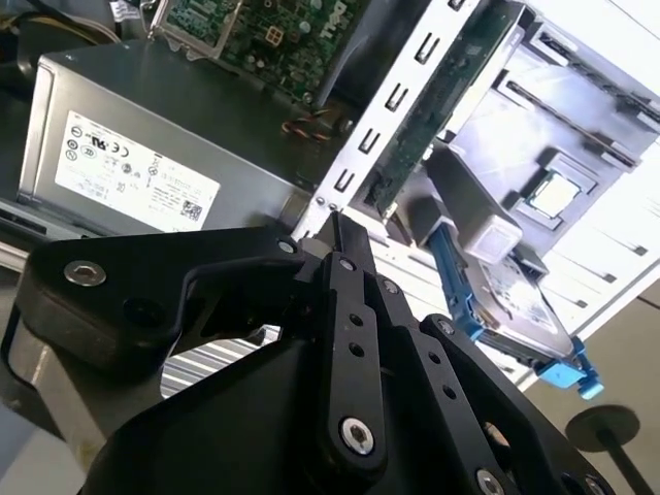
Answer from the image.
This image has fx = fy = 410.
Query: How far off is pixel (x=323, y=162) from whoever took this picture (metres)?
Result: 0.254 metres
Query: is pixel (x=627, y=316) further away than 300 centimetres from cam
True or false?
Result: false
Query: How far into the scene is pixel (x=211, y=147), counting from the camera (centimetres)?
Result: 20.3 centimetres
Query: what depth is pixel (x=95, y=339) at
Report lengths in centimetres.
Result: 6.4 centimetres
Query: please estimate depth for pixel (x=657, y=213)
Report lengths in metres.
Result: 0.393 metres
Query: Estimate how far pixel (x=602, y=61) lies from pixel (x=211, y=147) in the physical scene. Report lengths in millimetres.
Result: 308 millimetres
